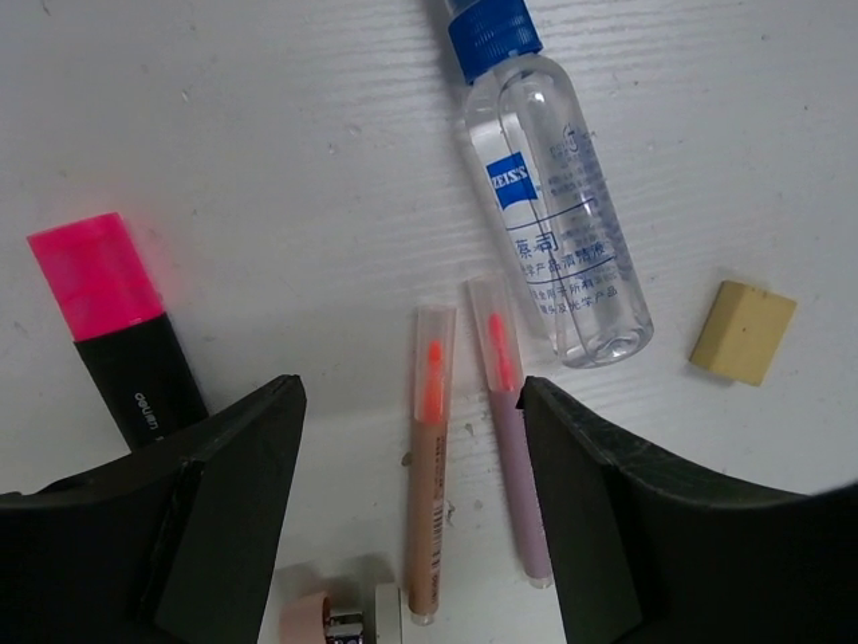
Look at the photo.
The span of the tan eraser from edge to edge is 2.5 centimeters.
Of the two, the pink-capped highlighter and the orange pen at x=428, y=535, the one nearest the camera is the pink-capped highlighter.
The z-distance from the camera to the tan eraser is 17.8 centimeters.
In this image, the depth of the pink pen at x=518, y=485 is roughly 19.0 centimeters.
